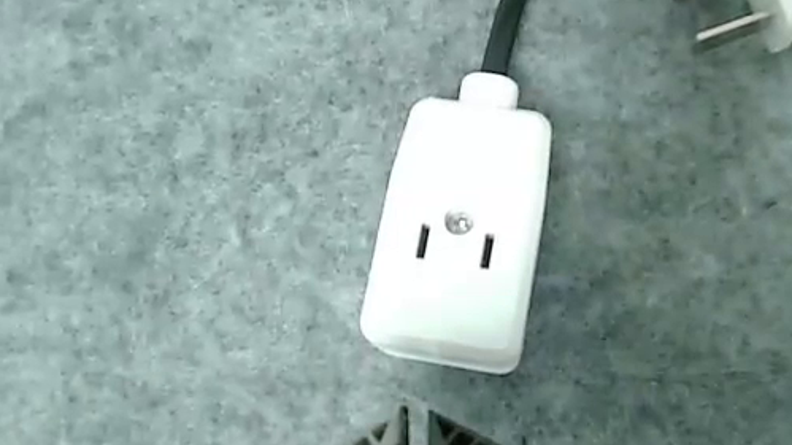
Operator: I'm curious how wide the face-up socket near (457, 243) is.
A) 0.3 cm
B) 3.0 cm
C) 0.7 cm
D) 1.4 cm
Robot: B)
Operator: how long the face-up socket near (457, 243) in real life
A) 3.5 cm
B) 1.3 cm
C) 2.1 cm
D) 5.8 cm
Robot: D)
